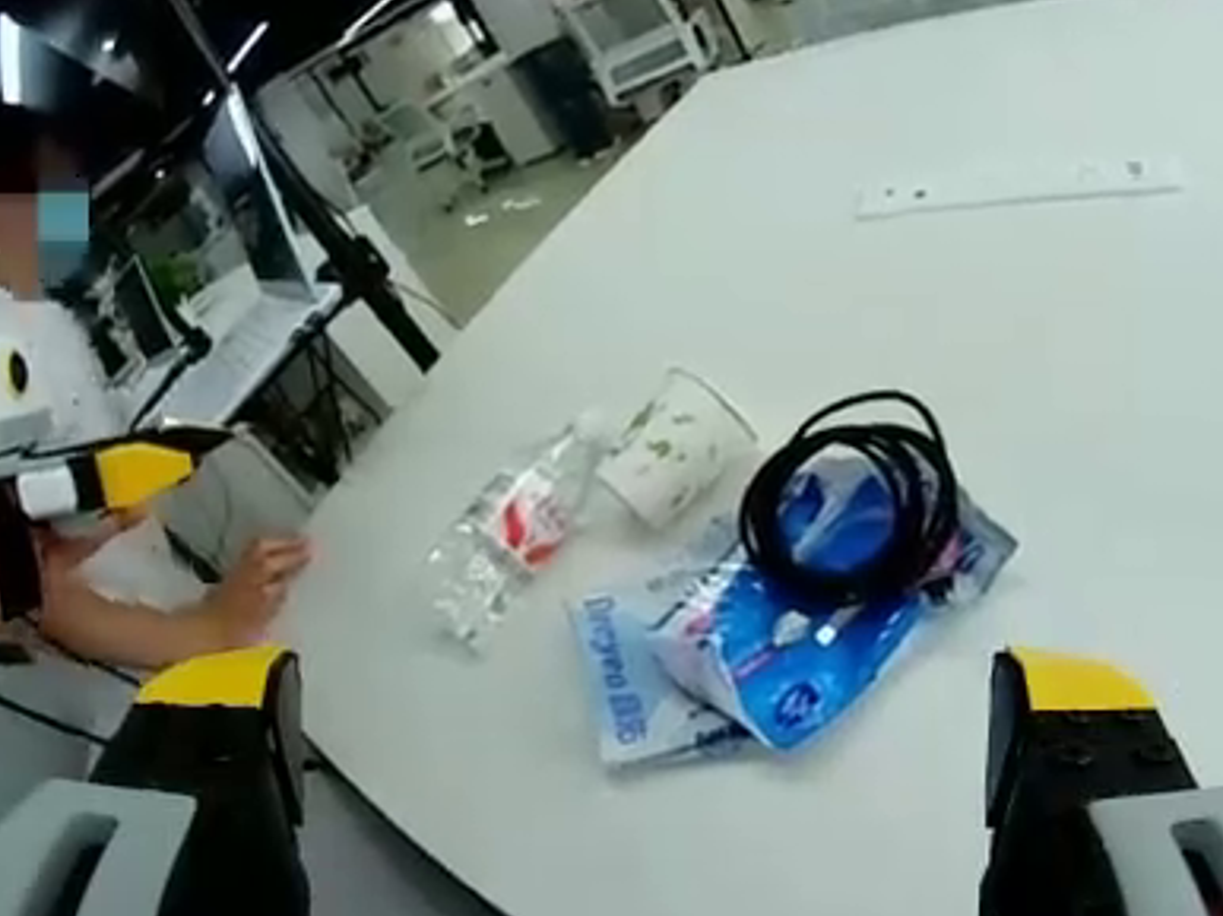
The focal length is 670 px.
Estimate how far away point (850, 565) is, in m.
0.28
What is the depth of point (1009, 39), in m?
0.71
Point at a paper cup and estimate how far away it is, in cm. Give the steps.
Location: (692, 429)
Edge pixels: (621, 496), (720, 398)
Apparent span = √((720 − 621)² + (496 − 398)²) = 139 px
Actual span ≈ 7.8 cm
Depth = focal length × actual span ÷ apparent span = 670 × 7.8 ÷ 139 = 37.6 cm
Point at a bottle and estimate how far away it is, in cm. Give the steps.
Location: (521, 515)
Edge pixels: (483, 492), (557, 552)
Apparent span = √((557 − 483)² + (552 − 492)²) = 95 px
Actual span ≈ 6.0 cm
Depth = focal length × actual span ÷ apparent span = 670 × 6.0 ÷ 95 = 42.3 cm
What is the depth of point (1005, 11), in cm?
80.0
